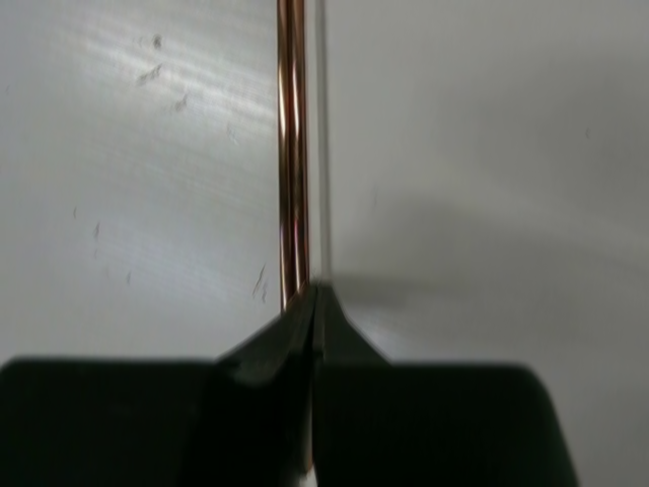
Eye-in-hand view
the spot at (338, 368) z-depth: 0.03 meters.
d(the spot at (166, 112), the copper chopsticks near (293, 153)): 0.05 meters.
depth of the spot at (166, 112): 0.14 meters.
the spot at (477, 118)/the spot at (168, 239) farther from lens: The spot at (168, 239).
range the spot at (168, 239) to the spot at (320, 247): 0.06 meters.
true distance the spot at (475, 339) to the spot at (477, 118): 0.08 meters.
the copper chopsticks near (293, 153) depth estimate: 0.14 meters.
